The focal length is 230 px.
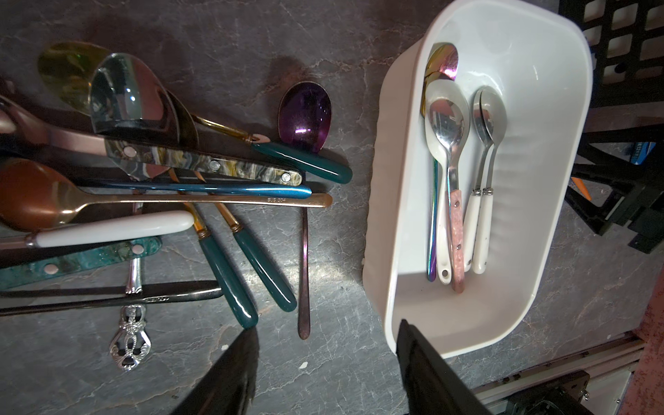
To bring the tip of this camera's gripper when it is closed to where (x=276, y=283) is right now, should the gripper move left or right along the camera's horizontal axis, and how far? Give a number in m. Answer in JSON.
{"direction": "left", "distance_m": 0.044}

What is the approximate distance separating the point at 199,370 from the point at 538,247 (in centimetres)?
31.8

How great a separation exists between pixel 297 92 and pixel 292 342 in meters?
0.205

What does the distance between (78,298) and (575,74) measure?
39.5cm

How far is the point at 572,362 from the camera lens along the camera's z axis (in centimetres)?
42.1

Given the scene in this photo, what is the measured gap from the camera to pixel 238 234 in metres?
0.174

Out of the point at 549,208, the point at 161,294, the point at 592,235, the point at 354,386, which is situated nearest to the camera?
the point at 161,294

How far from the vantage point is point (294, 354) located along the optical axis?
0.227 meters

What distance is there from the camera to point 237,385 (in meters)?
0.073

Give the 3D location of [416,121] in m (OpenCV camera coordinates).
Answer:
(0.052, -0.047, 0.139)

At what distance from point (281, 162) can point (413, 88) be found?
0.321 feet

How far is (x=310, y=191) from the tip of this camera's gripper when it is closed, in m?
0.102

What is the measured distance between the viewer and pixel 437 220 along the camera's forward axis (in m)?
0.233

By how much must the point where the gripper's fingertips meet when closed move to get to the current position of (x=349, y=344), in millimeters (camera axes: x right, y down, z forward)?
(21, 87, 151)

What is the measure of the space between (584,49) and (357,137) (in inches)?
6.74

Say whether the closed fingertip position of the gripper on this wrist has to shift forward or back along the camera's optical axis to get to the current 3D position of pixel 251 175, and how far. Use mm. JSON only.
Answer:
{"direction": "forward", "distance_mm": 64}

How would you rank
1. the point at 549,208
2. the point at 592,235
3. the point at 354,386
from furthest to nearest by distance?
the point at 592,235 > the point at 354,386 > the point at 549,208

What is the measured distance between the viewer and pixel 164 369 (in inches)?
7.48

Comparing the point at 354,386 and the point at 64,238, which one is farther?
the point at 354,386

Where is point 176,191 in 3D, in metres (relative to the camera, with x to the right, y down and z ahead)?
(-0.102, -0.009, 0.155)

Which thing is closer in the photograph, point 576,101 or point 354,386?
point 576,101

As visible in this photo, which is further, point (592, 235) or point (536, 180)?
point (592, 235)

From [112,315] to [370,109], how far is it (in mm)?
247

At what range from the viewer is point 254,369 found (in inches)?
3.67

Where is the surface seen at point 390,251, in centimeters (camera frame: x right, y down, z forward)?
(4.1, 2.9, 15.7)

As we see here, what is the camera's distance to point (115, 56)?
11.5cm

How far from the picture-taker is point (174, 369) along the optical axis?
0.192 meters
